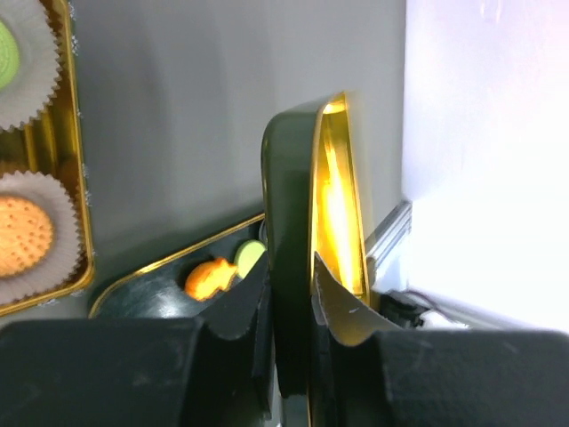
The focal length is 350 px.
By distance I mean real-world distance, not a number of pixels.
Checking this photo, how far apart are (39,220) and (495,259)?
0.839m

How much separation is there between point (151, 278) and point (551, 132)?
2.210 ft

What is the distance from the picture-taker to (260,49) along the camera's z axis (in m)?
0.346

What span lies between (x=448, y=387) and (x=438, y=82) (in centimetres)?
73.9

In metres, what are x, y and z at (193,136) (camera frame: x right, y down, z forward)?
(-0.085, -0.069, 0.308)

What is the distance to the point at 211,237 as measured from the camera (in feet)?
1.148

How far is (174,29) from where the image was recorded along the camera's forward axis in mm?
271

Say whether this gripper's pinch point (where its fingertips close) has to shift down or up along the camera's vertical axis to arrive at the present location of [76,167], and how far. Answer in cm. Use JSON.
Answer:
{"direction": "up", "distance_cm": 4.8}

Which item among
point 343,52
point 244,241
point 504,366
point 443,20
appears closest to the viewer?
point 504,366

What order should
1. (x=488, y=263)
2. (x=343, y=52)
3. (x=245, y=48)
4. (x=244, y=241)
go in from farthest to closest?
(x=488, y=263), (x=343, y=52), (x=244, y=241), (x=245, y=48)

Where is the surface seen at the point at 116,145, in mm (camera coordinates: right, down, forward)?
(-128, -51, 255)

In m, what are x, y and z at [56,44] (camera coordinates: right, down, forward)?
(-0.129, -0.094, 0.190)

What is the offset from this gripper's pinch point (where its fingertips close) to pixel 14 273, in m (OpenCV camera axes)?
(-0.167, 0.017, 0.058)

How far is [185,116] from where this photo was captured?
0.297 m

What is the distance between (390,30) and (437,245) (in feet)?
1.679

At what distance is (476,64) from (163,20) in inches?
22.25

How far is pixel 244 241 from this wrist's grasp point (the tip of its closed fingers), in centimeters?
24.7

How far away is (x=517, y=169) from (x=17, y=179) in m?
0.751

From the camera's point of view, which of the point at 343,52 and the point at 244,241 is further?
the point at 343,52

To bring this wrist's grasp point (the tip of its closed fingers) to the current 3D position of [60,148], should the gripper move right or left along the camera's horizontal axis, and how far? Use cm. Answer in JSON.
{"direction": "left", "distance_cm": 14.0}

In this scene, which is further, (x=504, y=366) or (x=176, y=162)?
(x=176, y=162)

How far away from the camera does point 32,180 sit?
0.198 m

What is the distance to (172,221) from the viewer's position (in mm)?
311

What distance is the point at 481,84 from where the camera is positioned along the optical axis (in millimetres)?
621

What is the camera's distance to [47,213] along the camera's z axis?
0.706ft

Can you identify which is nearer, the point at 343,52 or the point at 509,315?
the point at 343,52

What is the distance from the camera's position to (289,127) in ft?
0.338
